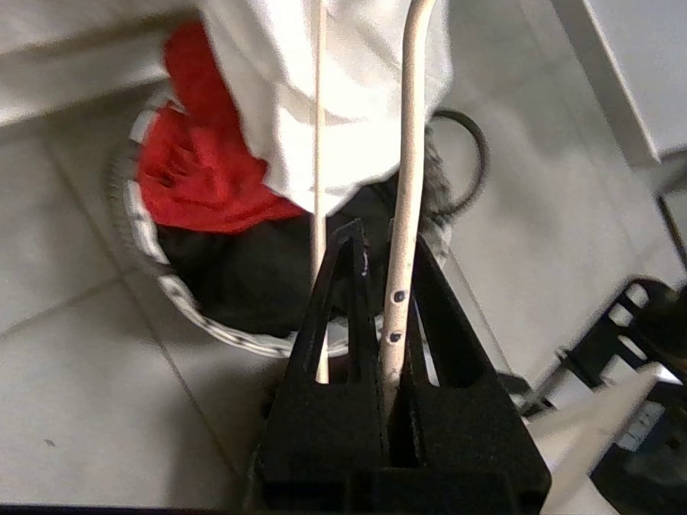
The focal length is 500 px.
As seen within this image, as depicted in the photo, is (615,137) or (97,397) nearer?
(97,397)

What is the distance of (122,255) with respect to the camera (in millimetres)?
742

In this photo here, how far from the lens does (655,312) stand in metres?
0.563

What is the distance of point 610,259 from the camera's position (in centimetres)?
133.6

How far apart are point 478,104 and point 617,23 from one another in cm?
47.1

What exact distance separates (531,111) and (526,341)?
0.558 meters

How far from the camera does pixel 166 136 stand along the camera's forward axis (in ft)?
1.531

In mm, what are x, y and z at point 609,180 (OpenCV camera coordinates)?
(724, -209, 1367)

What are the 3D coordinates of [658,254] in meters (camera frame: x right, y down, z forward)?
(0.910, -0.008, 1.453)

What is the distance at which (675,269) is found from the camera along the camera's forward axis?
1.487 m

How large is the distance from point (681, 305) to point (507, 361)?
0.585 meters

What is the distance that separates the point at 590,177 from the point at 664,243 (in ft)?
1.200

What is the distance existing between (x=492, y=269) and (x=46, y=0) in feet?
3.049

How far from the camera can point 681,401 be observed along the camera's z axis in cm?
29.5

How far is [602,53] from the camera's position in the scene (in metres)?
1.317

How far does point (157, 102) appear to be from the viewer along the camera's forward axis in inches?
18.65

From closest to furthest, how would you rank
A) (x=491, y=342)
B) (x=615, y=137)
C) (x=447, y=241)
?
1. (x=447, y=241)
2. (x=491, y=342)
3. (x=615, y=137)

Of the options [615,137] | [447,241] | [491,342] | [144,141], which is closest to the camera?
[144,141]

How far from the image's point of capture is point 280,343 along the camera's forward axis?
0.509 meters

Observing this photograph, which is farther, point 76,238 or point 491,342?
point 491,342

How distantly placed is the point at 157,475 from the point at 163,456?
28 millimetres

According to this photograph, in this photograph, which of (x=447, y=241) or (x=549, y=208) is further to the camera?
(x=549, y=208)

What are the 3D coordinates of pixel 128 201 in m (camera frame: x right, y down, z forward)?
(-0.199, -0.052, 0.459)
